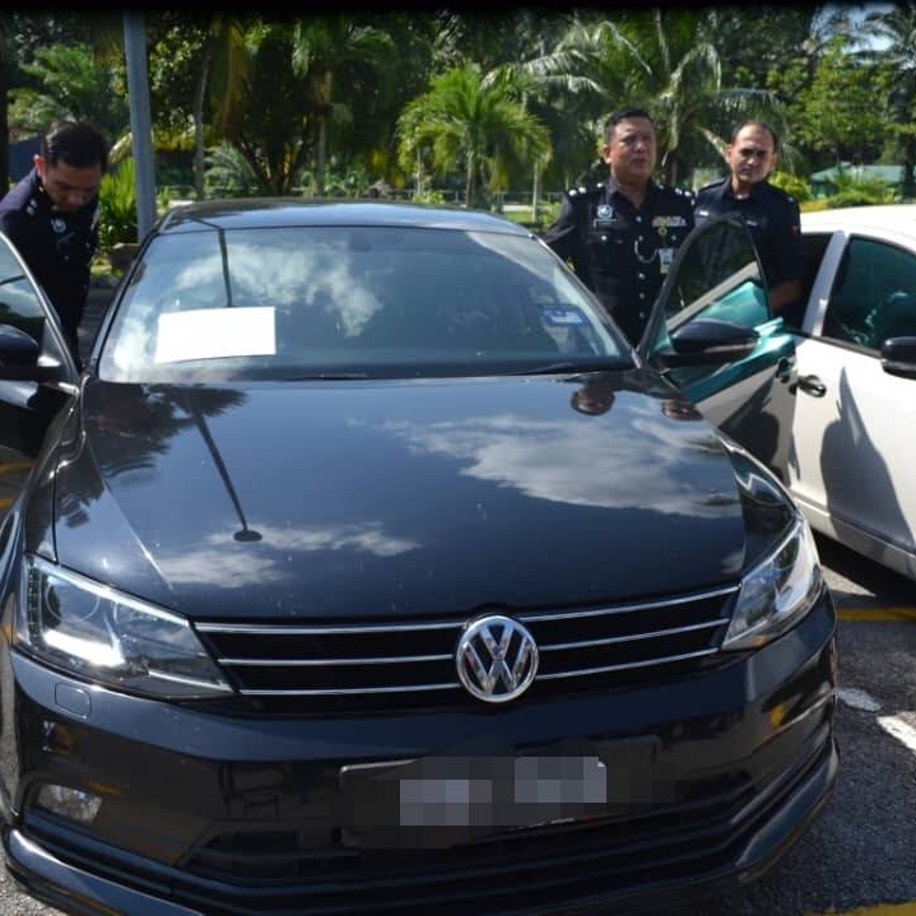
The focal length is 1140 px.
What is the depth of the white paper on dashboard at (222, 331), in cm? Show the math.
Edges: (155, 338), (276, 329)
True size ≈ 33.6 cm
Apparent size = √((276 - 155)² + (338 - 329)²) = 121 px
Depth = focal length · true size / apparent size = 1140 · 33.6 / 121 = 316.6 cm
